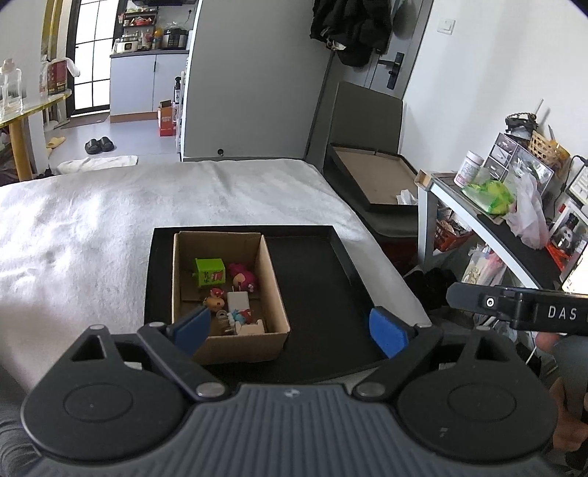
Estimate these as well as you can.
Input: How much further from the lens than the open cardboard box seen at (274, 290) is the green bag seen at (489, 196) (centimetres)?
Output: 6.9 centimeters.
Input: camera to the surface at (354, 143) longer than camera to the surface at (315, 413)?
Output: Yes.
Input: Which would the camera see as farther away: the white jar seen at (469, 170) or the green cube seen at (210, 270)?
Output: The white jar.
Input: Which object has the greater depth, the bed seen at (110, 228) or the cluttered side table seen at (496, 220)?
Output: The bed.
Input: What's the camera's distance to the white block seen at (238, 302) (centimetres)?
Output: 44.6 centimeters.
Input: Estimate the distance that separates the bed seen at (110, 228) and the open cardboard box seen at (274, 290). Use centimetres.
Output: 44.5 centimeters.
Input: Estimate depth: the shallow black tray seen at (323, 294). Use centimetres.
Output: 54.1 centimeters.
